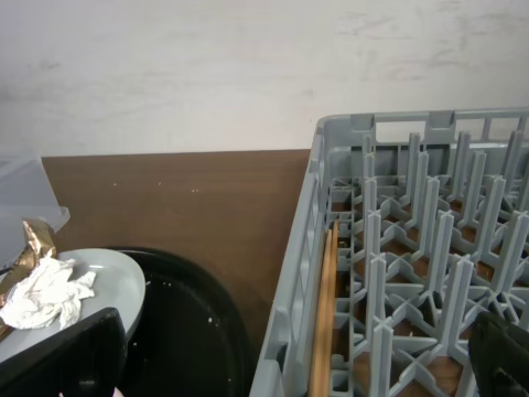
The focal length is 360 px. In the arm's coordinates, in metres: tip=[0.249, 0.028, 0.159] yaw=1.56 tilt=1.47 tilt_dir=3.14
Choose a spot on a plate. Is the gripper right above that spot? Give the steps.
Plate: pixel (120, 285)
Where the gripper would land: below the picture
Offset right in the picture ≈ -0.184 m
Offset up in the picture ≈ 0.192 m
Picture right, in the arm's axes = (cos(yaw), sin(yaw)) = (cos(1.56), sin(1.56)) = (0.011, 1.000)
Picture up, in the arm's axes = (-sin(yaw), cos(yaw)) = (-1.000, 0.011)
Move = offset right * picture right + offset up * picture up = -0.184 * (0.011, 1.000) + 0.192 * (-1.000, 0.011) = (-0.194, -0.182) m
New position = tip + move = (0.249, 0.028) + (-0.194, -0.182) = (0.055, -0.154) m
Length of the move = sqrt((-0.194)^2 + (-0.182)^2) = 0.266 m
Lined up (within 0.02 m)? 0.266 >= 0.02, so no
